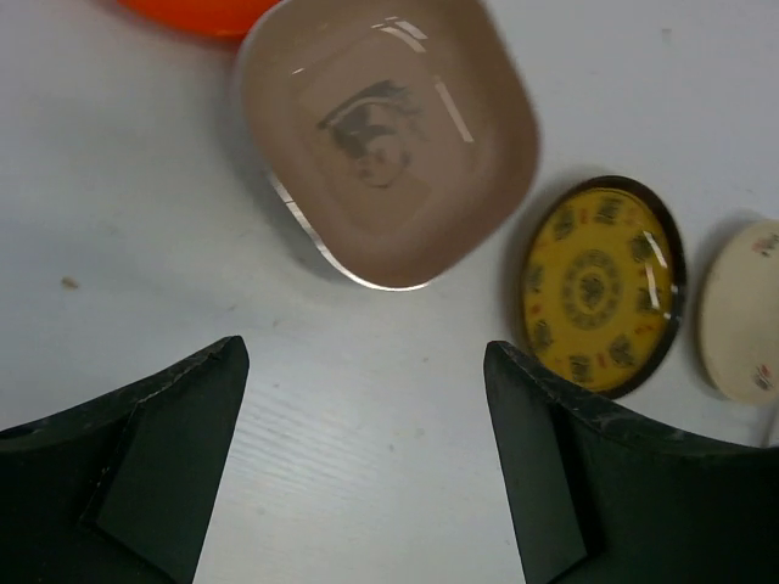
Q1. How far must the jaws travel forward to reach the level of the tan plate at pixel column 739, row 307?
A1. 16.2 cm more.

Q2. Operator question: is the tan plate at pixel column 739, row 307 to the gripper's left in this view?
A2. no

